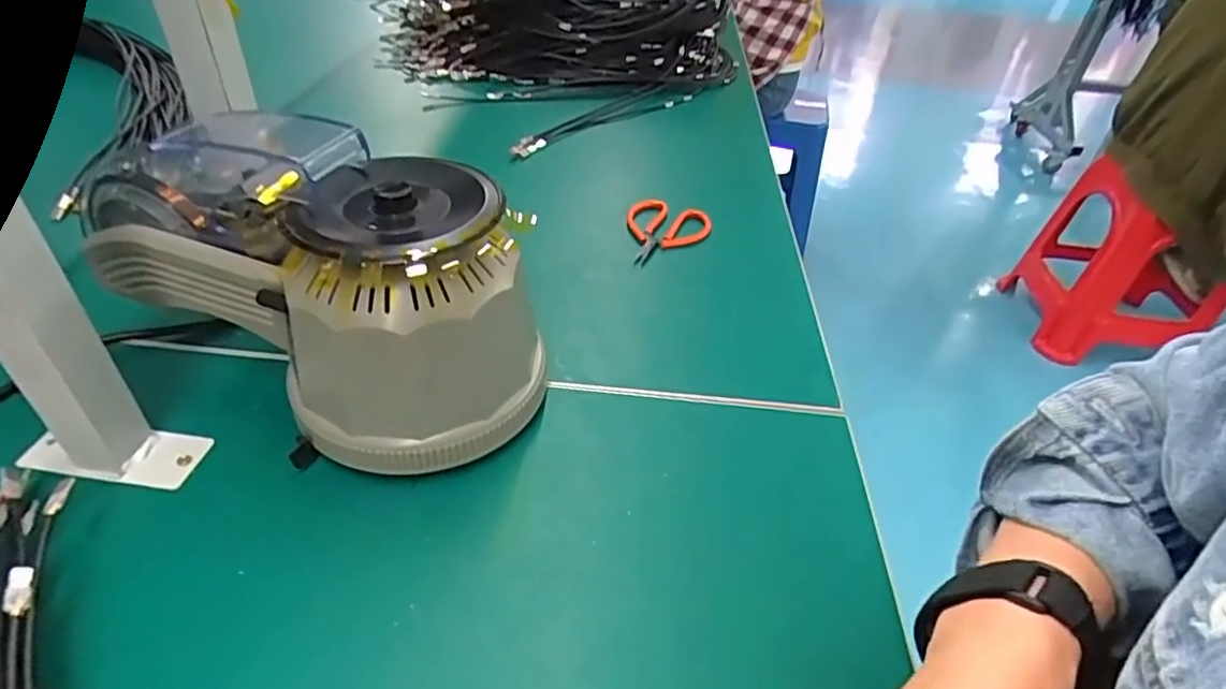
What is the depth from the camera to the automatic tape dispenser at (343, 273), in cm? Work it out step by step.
Edge pixels: (127, 148), (506, 444)
Physical size across the view ≈ 30.4 cm
Size in the image = √((506 - 127)² + (444 - 148)²) = 481 px
Focal length ≈ 640 px
Distance = focal length × physical size / size in the image = 640 × 30.4 / 481 = 40.4 cm
